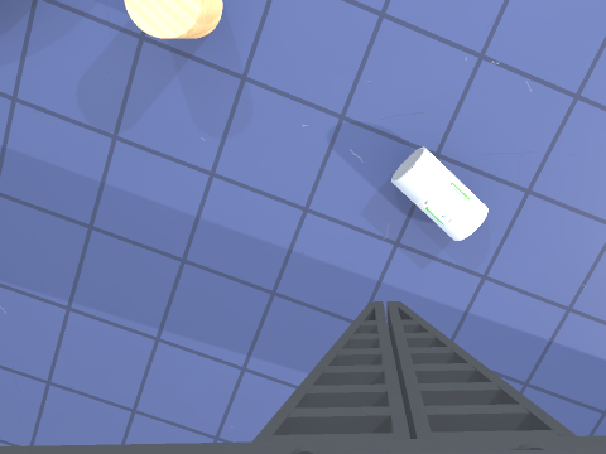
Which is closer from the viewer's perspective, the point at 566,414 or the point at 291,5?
the point at 291,5

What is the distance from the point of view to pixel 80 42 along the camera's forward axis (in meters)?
0.319

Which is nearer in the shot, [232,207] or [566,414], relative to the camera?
[232,207]

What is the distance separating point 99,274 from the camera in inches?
14.23

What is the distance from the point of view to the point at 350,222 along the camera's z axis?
33.9cm

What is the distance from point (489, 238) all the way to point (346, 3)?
0.156m

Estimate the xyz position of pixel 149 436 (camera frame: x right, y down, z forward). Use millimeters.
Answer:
(-103, 142, 397)

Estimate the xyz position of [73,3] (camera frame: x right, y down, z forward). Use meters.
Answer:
(-0.120, -0.118, 0.313)

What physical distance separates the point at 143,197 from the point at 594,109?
25.9 cm

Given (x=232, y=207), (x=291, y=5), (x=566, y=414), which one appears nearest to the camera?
(x=291, y=5)

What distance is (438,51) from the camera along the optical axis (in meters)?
0.305

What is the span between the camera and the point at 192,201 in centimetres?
34.2

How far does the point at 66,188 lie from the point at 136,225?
4.5 cm

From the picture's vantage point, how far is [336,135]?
323 mm

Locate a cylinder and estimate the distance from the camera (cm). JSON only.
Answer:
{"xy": [176, 17], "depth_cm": 26.6}

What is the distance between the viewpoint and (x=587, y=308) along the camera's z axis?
344 millimetres

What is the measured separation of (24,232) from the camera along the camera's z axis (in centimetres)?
35.6

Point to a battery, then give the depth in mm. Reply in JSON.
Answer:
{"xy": [439, 194], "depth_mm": 303}

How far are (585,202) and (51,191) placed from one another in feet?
1.017
